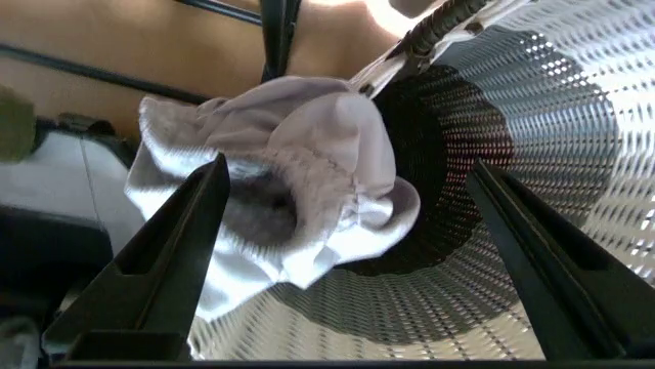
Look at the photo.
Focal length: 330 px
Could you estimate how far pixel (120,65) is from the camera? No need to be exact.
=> I'd say 0.56 m.
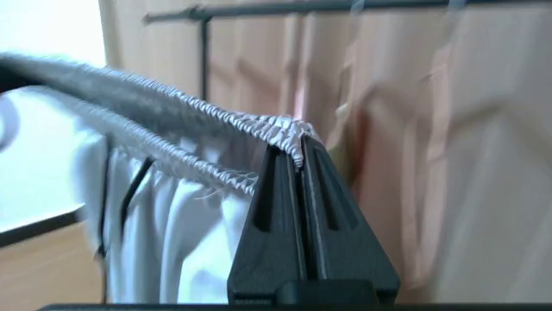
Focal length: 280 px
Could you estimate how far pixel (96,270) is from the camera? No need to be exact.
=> I'd say 1.36 m.
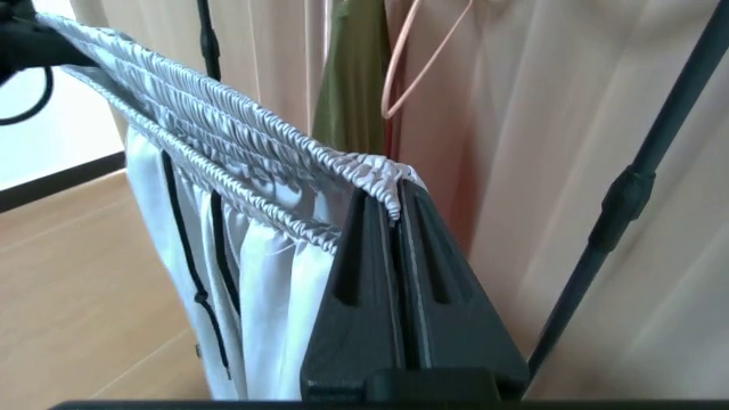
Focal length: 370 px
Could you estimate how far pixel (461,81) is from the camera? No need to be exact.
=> I'd say 0.60 m.
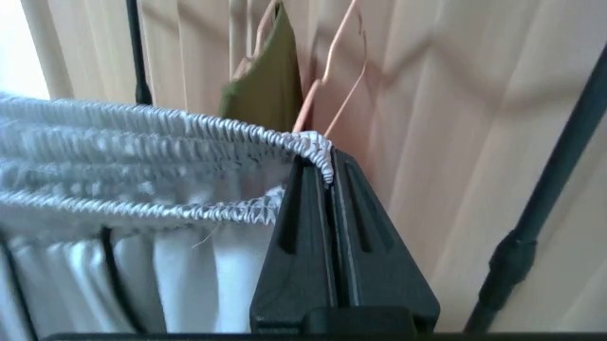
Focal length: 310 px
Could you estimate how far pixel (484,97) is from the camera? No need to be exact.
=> I'd say 0.45 m.
